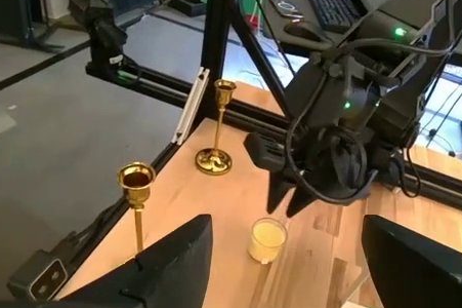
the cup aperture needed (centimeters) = 4.7
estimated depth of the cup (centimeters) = 47.1
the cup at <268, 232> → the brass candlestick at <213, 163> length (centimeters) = 18.5
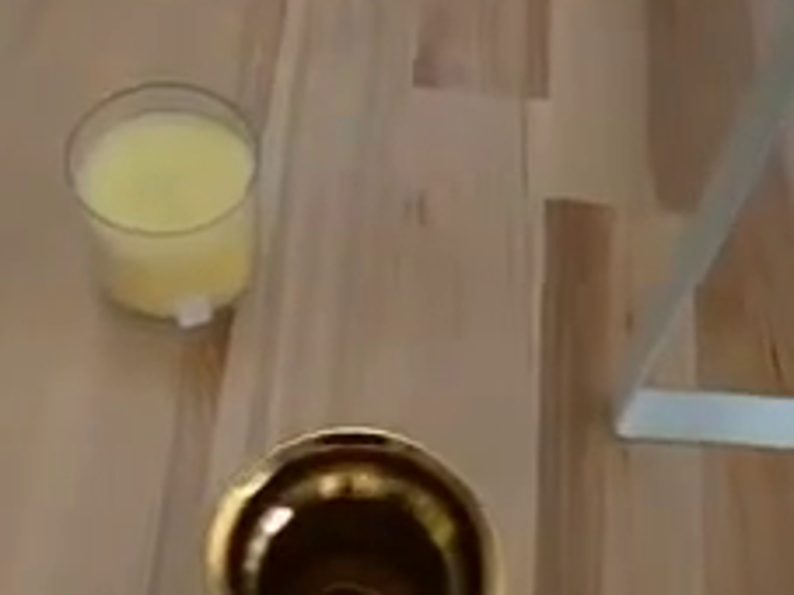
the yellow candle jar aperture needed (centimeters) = 4.4
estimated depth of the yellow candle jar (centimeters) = 29.6
